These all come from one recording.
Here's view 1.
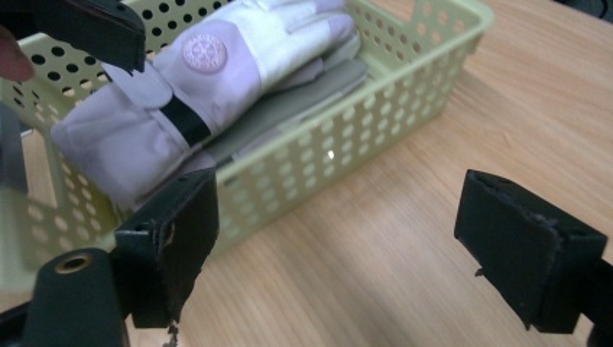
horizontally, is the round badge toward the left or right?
left
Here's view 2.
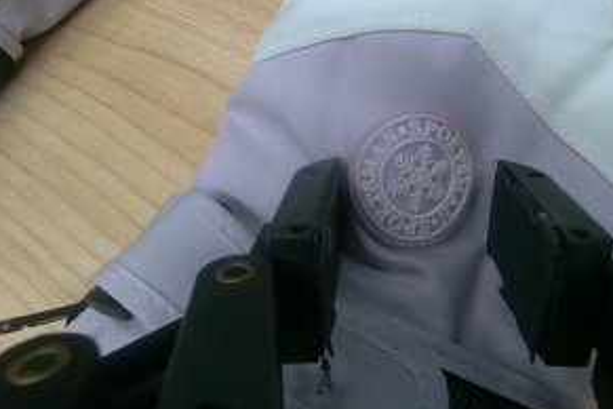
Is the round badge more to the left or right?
right
